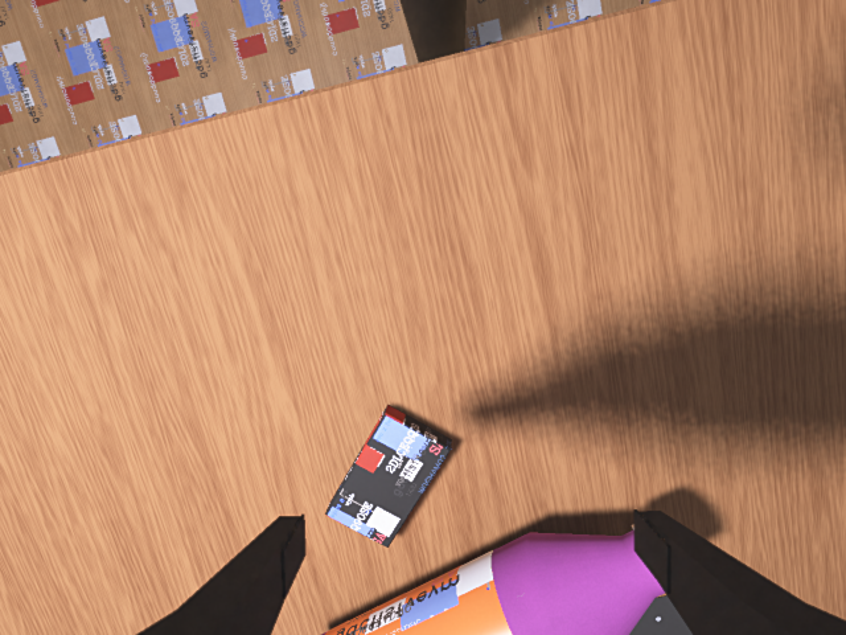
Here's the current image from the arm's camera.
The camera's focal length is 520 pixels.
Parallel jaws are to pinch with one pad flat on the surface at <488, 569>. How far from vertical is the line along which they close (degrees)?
89°
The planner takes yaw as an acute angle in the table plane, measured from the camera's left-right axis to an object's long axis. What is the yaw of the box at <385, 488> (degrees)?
61°
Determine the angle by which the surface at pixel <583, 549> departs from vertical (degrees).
5°
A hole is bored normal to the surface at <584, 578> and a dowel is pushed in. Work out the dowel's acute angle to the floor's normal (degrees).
55°
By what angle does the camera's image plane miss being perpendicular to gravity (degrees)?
14°
